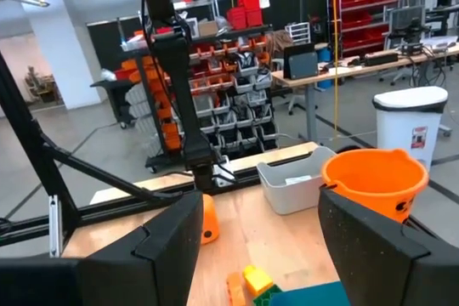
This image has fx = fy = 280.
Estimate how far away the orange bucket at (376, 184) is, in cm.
50.3
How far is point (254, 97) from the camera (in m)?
2.289
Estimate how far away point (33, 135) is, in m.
0.609
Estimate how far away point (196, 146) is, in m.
0.686
